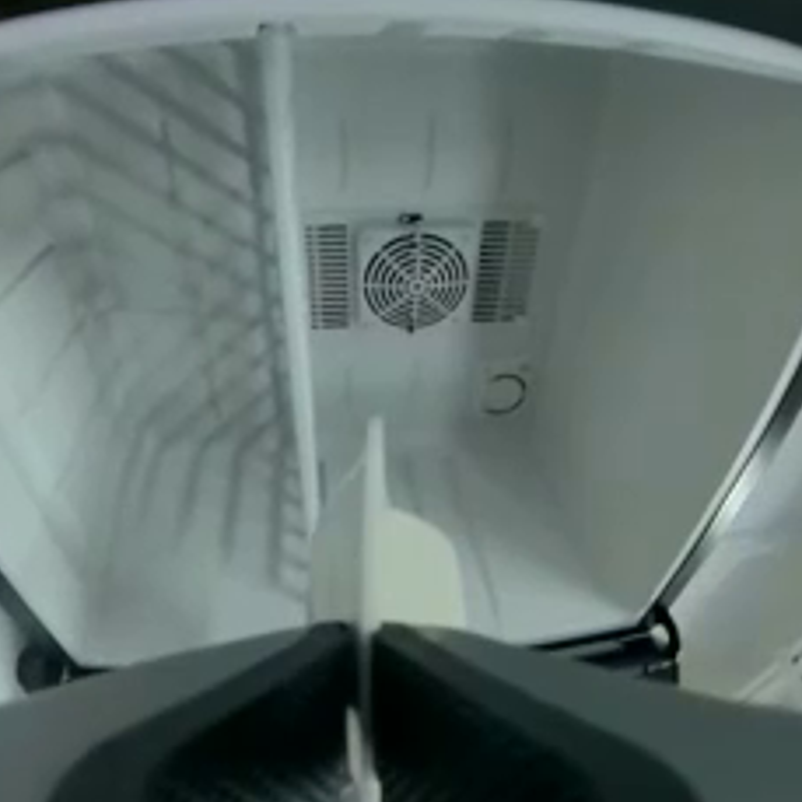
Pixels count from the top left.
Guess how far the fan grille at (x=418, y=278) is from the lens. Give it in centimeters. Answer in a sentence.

Measured from the camera, the fan grille at (x=418, y=278) is 39.8 cm away.

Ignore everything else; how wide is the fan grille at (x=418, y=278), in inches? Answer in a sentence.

The breadth of the fan grille at (x=418, y=278) is about 3.2 in.

